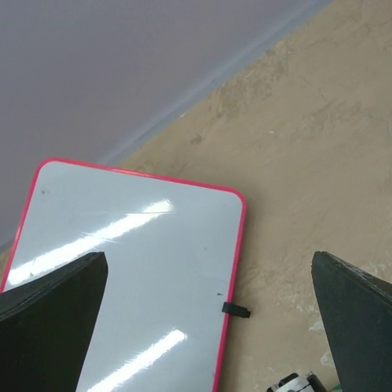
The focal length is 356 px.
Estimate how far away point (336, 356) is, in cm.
11.7
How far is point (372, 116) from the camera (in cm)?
46.4
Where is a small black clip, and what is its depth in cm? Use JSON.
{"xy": [235, 309], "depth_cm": 44.9}
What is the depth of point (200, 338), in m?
0.45
